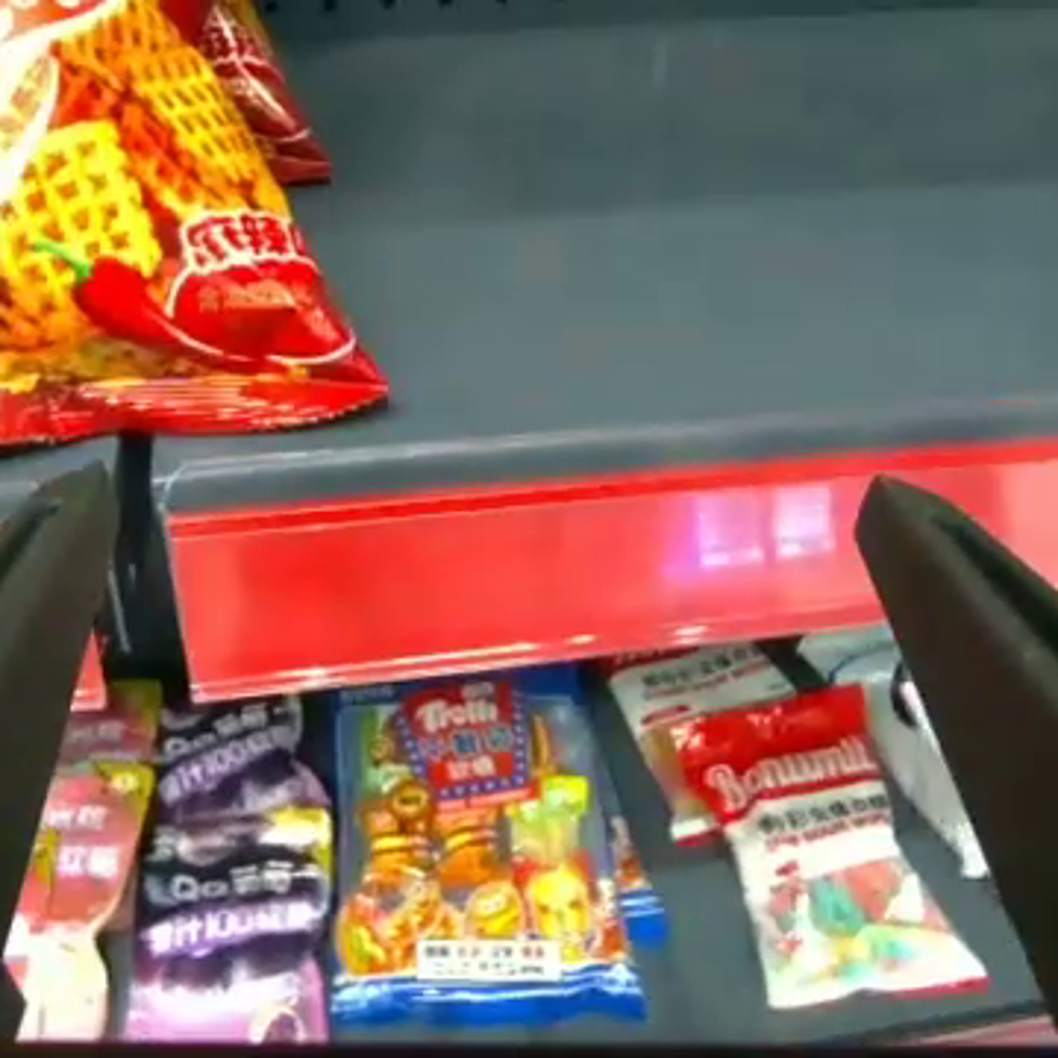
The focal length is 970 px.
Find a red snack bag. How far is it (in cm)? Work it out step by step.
Position in the image: (856, 936)
Edges: (773, 707), (877, 988)
Span in the image = sqrt((877 - 773)**2 + (988 - 707)**2) = 300 px
Actual span ~ 15.3 cm
Distance from the camera = focal length * actual span / span in the image = 970 * 15.3 / 300 = 49.5 cm
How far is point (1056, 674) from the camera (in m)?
0.090
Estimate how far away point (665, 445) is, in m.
0.197
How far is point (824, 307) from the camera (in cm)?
23.6
